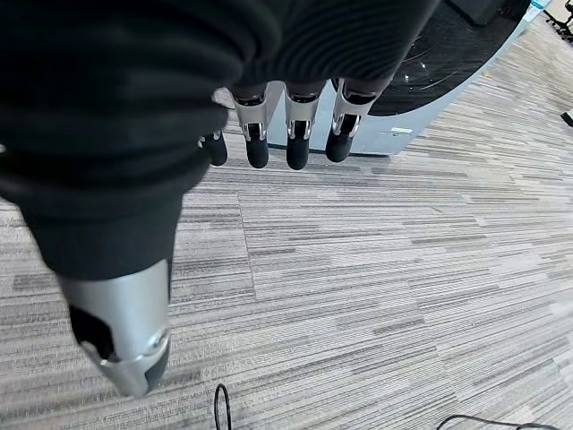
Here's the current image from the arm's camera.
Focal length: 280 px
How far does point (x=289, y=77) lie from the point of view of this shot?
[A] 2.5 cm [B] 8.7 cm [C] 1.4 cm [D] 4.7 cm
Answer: [B]
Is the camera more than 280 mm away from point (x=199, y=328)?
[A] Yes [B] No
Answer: [A]
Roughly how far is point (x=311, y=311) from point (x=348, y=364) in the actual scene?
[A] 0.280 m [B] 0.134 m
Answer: [B]
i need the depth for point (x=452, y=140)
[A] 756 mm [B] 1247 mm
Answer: [B]
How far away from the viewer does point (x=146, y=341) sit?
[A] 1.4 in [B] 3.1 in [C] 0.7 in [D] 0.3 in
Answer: [B]
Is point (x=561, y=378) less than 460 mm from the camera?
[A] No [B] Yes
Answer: [A]
